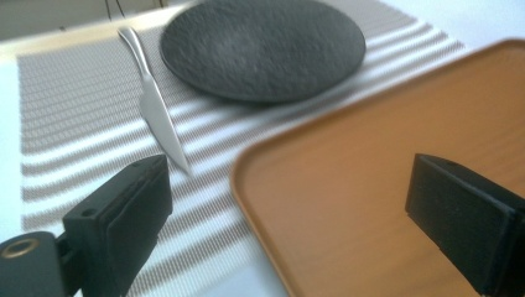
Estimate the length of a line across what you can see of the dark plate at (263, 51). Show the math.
Actual size ≈ 19.7 cm
Edge pixels: (161, 51), (364, 51)
Apparent size = 364 − 161 = 203 px
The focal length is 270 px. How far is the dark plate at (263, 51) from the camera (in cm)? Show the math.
Distance = focal length × actual size / apparent size = 270 × 19.7 / 203 = 26.2 cm
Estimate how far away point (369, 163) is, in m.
0.201
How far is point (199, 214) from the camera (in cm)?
17.6
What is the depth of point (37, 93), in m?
0.247
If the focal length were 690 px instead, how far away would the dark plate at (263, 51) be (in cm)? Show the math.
Distance = focal length × actual size / apparent size = 690 × 19.7 / 203 = 67.0 cm
